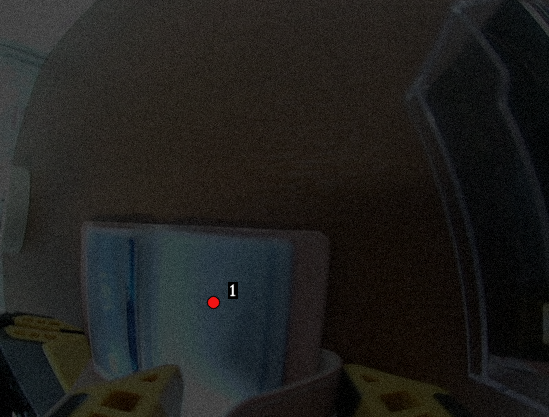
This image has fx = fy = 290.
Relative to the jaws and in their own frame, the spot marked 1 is 2.5 cm left, 0.8 cm up and 2.6 cm forward.
